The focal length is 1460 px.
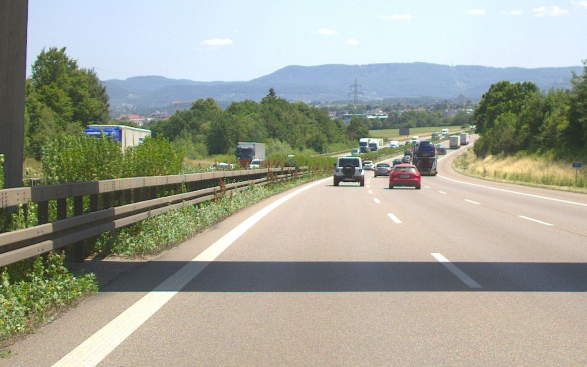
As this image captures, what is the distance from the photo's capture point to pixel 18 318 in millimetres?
12206

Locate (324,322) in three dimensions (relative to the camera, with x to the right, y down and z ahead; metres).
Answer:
(0.30, 1.31, 13.90)

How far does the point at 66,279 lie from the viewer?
54.1 ft

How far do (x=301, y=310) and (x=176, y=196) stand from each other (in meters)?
16.9

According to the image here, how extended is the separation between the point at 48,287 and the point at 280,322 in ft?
8.04

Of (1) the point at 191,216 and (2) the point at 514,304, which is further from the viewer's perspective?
(1) the point at 191,216

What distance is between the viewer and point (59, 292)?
582 inches

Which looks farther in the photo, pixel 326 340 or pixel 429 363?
pixel 326 340

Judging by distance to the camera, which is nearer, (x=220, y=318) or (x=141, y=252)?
(x=220, y=318)

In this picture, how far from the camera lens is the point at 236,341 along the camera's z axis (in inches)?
487

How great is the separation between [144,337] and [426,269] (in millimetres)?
8714

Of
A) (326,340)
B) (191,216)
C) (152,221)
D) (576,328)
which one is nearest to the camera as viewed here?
(326,340)

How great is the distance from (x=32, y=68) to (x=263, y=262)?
4444mm

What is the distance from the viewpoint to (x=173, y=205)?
2828cm

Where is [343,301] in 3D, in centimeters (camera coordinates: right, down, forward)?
(55, 128, 1596)

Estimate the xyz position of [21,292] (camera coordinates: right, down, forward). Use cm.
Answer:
(-239, 96, 1296)

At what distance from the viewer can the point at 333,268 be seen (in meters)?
20.7

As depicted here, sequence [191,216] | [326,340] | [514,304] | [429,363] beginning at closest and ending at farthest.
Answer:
1. [429,363]
2. [326,340]
3. [514,304]
4. [191,216]

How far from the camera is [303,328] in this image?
13.4 metres

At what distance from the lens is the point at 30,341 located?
39.8 feet

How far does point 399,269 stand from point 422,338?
767 centimetres

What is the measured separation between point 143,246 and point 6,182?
785 cm

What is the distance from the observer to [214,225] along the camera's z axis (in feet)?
101
